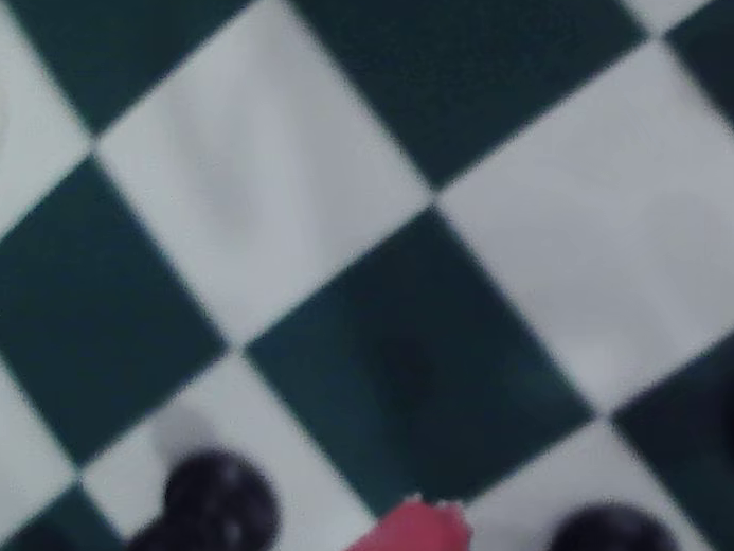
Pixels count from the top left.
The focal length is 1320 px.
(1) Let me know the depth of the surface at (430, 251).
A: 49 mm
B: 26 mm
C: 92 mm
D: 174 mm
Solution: D: 174 mm
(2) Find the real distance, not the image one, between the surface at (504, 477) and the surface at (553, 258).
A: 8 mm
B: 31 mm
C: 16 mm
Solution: B: 31 mm
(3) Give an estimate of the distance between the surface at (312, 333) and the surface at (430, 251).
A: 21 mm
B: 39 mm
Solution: A: 21 mm
